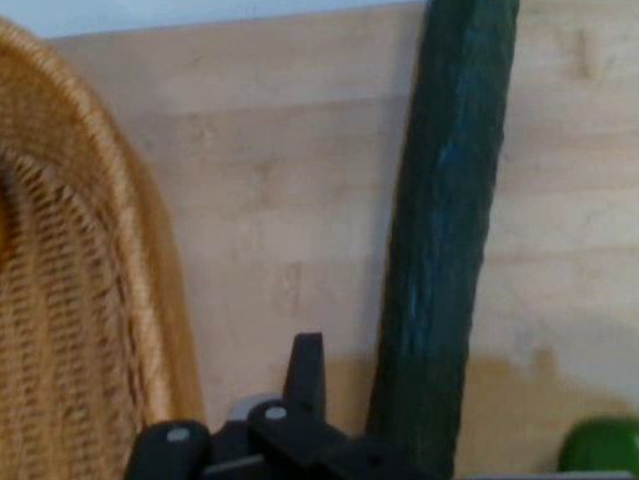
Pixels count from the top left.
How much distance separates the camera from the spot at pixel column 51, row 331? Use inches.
13.8
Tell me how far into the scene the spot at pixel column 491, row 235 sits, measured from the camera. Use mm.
331
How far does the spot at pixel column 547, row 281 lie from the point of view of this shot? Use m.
0.323
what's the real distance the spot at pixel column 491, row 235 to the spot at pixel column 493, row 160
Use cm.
4.0
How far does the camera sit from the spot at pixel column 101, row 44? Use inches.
15.3
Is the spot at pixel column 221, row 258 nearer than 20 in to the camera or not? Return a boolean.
True
